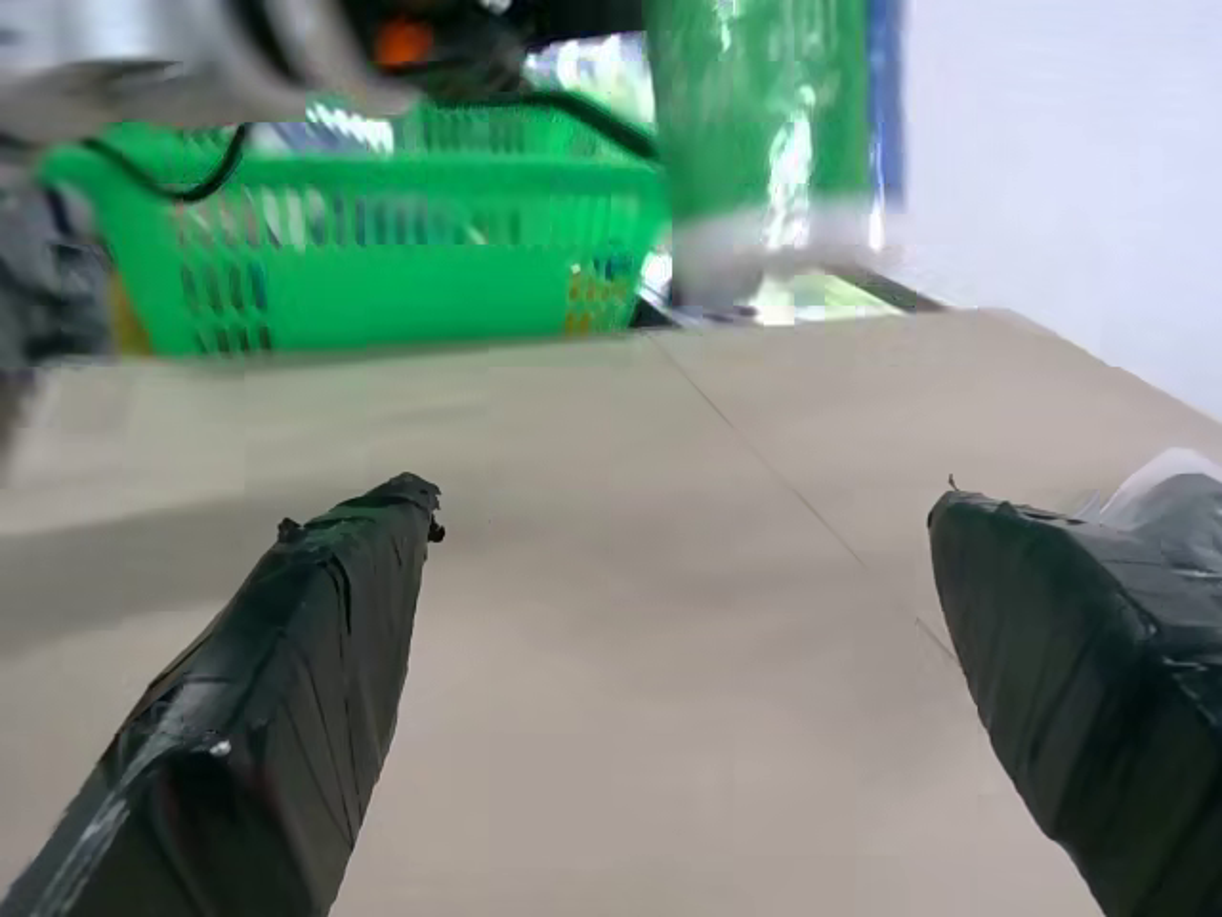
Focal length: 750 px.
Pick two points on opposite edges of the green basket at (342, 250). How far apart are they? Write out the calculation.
True size ≈ 35.5 cm
Opposite edges: (112, 252), (650, 249)
Apparent size = √((650 - 112)² + (252 - 249)²) = 538 px
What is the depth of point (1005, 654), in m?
0.080
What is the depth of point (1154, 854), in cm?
6.0
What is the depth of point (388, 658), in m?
0.084
